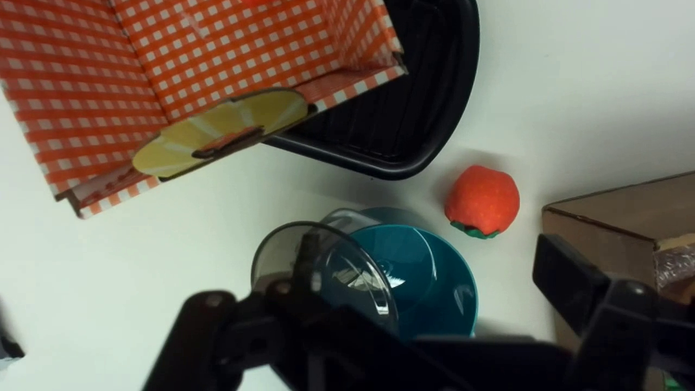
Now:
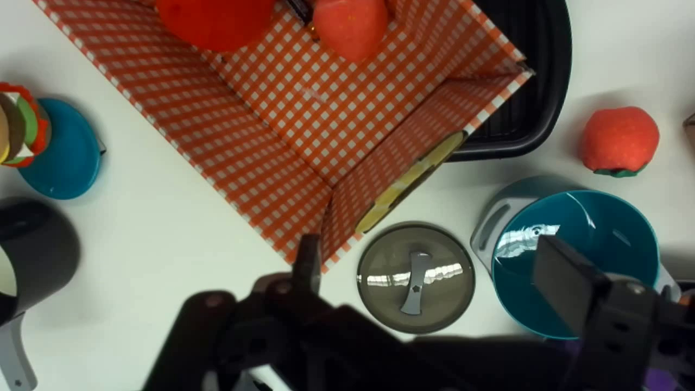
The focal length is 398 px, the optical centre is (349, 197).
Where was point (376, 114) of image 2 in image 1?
[254, 74]
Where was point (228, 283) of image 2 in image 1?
[17, 209]
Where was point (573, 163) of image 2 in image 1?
[437, 210]
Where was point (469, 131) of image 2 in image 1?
[319, 107]
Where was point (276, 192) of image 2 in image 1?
[86, 103]
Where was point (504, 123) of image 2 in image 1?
[388, 146]
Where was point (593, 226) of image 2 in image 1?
[435, 277]
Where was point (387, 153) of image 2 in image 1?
hidden
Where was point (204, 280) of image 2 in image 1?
out of view
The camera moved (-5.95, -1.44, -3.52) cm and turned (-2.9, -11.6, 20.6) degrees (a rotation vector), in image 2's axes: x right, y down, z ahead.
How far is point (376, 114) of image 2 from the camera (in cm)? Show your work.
In image 1: (254, 74)
Lens distortion: small
With the camera's turn undone = (254, 74) rotated by (2.9, 11.6, -20.6) degrees = (294, 84)
Shift in x = 294 - 376 = -82 px
Pixels from centre = 294 - 349 = -55 px
Depth = (focal length × move right - pixels from centre × move ahead) / shift = (398 × (-5.95) - (-55) × (-3.52)) / (-82) = (-2368.1 - 193.6) / (-82) = -2561.7 / (-82) = 31.2 cm
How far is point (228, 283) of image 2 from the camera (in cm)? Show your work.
In image 1: (17, 209)
Lens distortion: small
With the camera's turn undone = (17, 209) rotated by (2.9, 11.6, -20.6) degrees = (153, 277)
Shift in x = 153 - 228 = -75 px
Pixels from centre = 153 - 349 = -196 px
Depth = (focal length × move right - pixels from centre × move ahead) / shift = (398 × (-5.95) - (-196) × (-3.52)) / (-75) = (-2368.1 - 689.92) / (-75) = -3058.02 / (-75) = 40.8 cm
